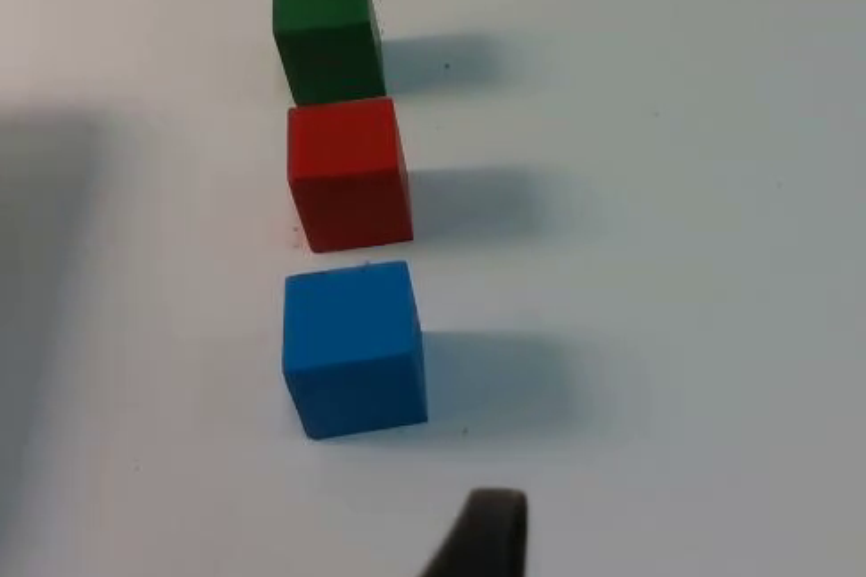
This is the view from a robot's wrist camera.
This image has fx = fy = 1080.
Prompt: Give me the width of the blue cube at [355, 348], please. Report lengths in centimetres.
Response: Approx. 5.2cm.

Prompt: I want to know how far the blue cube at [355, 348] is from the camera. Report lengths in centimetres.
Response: Approx. 41.1cm.

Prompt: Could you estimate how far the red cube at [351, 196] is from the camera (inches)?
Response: Approx. 19.1in.

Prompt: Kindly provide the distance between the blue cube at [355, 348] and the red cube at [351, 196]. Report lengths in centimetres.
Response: Approx. 9.9cm.

